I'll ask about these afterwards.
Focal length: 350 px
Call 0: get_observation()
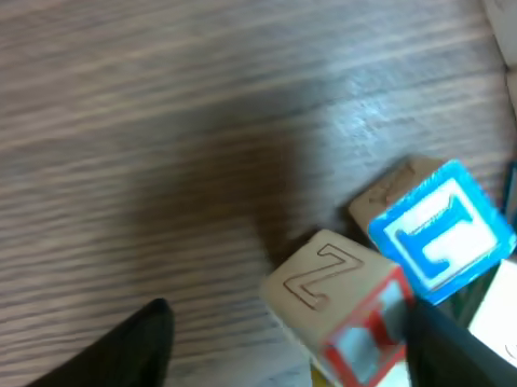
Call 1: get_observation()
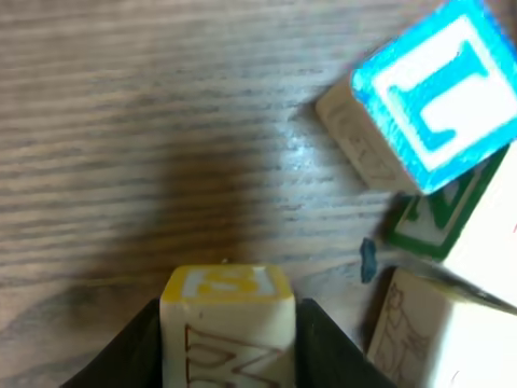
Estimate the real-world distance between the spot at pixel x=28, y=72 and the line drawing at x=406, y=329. 12.6 cm
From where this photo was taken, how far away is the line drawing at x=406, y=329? 8.9 cm
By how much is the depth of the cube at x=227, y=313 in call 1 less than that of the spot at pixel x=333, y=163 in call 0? 4.4 cm
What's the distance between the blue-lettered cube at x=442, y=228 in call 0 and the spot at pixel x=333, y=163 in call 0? 4.3 cm
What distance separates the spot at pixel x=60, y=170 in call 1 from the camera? 9.9 cm
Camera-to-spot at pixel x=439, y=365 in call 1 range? 7.8 cm
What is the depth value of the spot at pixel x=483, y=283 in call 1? 7.7 cm
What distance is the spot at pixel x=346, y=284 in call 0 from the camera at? 8.8 cm
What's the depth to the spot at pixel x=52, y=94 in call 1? 9.8 cm
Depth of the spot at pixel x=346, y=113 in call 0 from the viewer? 11.5 cm
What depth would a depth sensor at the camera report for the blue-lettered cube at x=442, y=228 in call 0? 8.7 cm
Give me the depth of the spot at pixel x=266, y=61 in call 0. 11.7 cm
